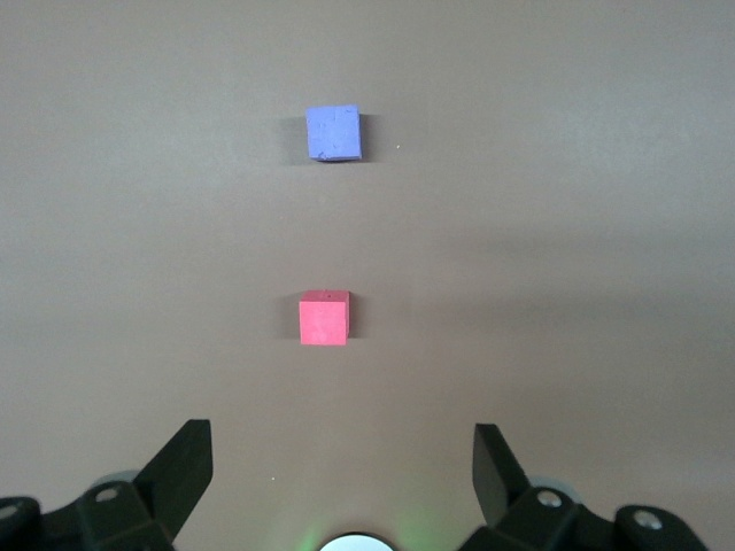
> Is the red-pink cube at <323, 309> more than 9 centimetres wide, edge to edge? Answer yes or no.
no
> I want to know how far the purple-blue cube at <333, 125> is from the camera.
~52.8 centimetres
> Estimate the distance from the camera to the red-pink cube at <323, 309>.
~57.6 centimetres
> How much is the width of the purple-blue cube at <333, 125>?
~6.0 centimetres
